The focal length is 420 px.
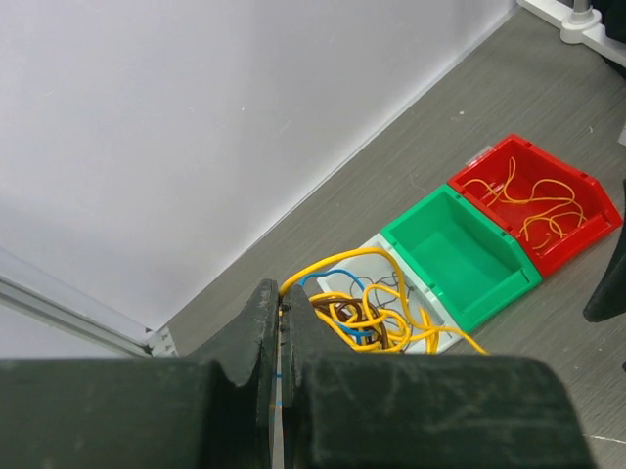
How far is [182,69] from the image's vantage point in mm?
631

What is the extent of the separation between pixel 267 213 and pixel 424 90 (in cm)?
40.7

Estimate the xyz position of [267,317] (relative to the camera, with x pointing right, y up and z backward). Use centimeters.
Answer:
(-1.2, -2.1, -10.6)

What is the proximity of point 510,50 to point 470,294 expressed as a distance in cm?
51.5

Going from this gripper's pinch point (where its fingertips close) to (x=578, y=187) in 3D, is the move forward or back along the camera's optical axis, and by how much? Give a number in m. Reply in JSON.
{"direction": "forward", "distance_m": 0.420}

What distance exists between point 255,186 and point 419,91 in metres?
0.390

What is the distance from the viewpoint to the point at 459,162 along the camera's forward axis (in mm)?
747

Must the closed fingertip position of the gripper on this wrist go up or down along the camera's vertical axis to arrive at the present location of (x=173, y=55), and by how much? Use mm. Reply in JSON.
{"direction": "up", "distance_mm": 285}

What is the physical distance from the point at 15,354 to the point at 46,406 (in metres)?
0.709

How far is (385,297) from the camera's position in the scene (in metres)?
0.656

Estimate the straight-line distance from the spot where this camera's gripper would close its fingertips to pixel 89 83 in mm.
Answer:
573

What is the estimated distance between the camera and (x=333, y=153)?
2.844ft

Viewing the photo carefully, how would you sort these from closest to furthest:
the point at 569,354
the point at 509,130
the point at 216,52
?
the point at 569,354 → the point at 216,52 → the point at 509,130

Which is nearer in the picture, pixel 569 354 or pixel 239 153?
pixel 569 354

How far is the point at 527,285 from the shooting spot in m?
0.557

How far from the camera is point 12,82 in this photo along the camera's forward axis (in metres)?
0.528

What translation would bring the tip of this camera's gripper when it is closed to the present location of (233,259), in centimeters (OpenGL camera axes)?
(-15.5, -3.3, -72.5)

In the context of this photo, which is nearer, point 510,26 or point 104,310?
point 104,310

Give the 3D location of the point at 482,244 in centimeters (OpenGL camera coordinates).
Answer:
(24.6, -1.5, -63.3)

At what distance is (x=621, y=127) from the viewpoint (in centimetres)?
65.1

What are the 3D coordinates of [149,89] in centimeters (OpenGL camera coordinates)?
(-24.8, 21.9, -62.1)

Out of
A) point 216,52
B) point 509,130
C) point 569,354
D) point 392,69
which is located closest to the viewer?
point 569,354

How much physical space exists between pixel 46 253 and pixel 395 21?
0.733 metres

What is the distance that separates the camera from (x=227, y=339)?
0.090 m

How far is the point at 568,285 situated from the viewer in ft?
1.861

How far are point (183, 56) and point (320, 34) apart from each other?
0.238 metres

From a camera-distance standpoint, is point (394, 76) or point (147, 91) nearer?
point (147, 91)
